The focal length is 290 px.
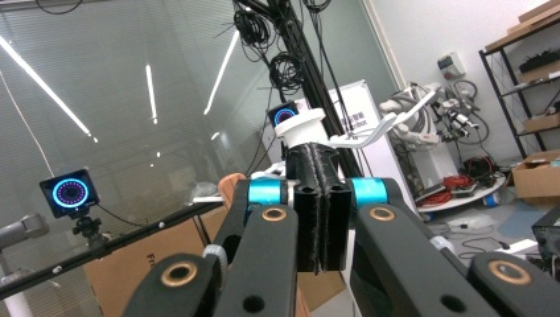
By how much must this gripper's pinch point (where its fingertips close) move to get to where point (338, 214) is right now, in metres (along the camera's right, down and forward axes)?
(0.009, 0.011, -0.024)

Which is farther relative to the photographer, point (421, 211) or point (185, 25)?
point (185, 25)

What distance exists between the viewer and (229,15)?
3.208m

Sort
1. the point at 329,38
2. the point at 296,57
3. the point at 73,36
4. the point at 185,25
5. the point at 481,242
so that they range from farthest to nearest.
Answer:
the point at 329,38 > the point at 185,25 > the point at 73,36 > the point at 481,242 > the point at 296,57

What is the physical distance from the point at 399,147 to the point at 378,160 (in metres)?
0.615

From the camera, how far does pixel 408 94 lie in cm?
288.9

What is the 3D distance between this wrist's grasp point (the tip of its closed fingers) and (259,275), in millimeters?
63

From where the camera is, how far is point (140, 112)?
8.955 feet

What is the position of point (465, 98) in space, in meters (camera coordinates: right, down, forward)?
(1.915, -0.614, 2.947)

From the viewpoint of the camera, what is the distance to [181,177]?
9.092 ft

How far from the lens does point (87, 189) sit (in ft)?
3.137

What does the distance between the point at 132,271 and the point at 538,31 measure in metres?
3.589

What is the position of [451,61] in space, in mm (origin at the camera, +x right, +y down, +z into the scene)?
(1835, -1036, 3063)

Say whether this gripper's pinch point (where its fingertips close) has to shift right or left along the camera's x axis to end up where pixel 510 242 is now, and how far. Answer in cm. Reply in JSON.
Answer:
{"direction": "right", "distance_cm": 149.4}

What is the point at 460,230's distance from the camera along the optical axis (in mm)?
2279

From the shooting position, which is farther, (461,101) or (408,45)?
(408,45)

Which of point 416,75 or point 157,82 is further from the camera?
point 416,75

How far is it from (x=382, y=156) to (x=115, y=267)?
2118 mm

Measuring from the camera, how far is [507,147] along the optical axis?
2.852m

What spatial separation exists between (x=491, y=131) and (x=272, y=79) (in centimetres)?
272.0

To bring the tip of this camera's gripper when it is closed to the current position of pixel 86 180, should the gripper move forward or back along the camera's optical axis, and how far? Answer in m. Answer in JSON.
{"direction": "forward", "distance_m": 0.841}

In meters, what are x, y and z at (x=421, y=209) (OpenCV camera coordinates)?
(1.334, 0.487, 2.692)

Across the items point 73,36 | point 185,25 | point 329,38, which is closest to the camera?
point 73,36

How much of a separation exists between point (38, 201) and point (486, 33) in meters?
4.320

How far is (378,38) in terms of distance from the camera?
3634 millimetres

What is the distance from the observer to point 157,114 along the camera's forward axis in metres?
2.784

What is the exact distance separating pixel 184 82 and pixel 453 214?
2884 mm
